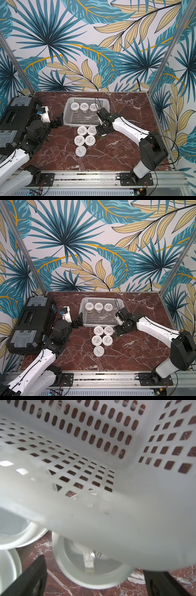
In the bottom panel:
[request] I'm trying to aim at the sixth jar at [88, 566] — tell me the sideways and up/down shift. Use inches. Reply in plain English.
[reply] Getting the TCP in line with the sixth jar at [88, 566] takes 0.2 inches to the left and 0.4 inches down.
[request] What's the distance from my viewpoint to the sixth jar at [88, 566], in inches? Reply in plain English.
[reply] The photo places the sixth jar at [88, 566] at a depth of 4.1 inches.
